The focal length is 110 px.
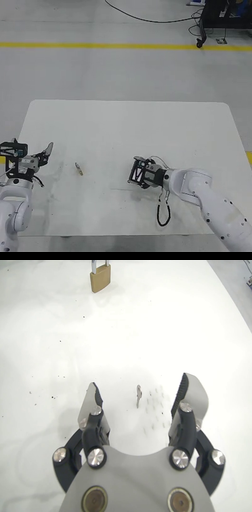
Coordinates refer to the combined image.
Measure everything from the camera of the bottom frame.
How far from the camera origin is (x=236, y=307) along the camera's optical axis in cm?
27.0

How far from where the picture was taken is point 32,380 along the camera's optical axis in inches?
6.40

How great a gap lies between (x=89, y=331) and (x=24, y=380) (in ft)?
0.396

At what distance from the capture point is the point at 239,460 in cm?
18.2

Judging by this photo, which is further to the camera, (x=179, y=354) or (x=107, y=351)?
(x=179, y=354)

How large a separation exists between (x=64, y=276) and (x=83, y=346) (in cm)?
16.0

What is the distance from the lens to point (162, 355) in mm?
199

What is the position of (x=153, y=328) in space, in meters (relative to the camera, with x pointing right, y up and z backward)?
(0.054, 0.109, -0.208)

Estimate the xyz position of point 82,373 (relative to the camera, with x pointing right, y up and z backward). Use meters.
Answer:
(-0.064, 0.020, -0.173)

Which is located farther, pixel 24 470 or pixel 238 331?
pixel 238 331

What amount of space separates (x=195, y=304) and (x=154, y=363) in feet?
0.657

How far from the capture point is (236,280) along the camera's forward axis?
5.430 feet

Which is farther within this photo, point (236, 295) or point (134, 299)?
point (236, 295)

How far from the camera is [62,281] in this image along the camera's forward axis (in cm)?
20.0

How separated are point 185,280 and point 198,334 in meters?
0.163

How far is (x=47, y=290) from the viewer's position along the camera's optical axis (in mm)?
195

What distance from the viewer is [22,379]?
0.530ft

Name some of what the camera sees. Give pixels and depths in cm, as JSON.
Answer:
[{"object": "key", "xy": [138, 395], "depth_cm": 17.5}]
